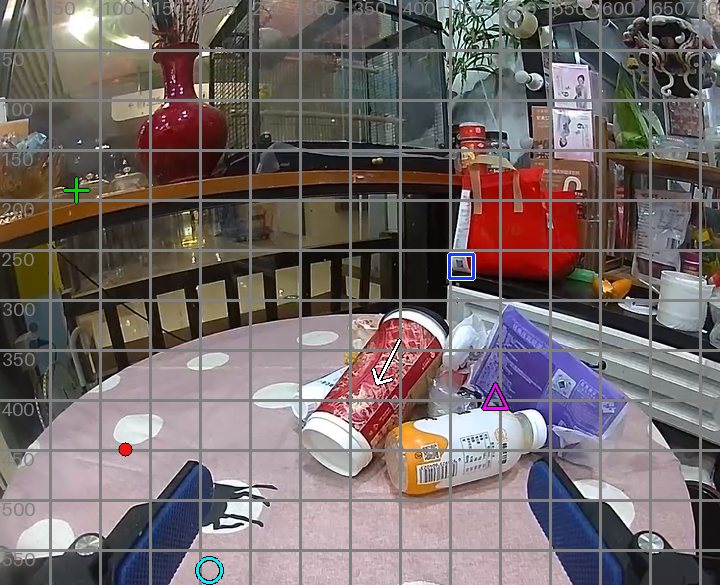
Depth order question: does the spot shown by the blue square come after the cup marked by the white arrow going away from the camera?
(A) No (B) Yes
B

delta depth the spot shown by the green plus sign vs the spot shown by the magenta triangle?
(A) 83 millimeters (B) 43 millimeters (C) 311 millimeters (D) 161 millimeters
C

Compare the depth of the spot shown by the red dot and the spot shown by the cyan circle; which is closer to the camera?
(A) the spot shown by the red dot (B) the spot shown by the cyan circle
B

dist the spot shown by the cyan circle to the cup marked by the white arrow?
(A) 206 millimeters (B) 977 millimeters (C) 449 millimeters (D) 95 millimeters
A

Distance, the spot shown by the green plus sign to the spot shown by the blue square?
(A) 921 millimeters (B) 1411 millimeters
A

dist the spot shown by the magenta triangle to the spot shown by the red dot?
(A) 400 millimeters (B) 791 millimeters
A

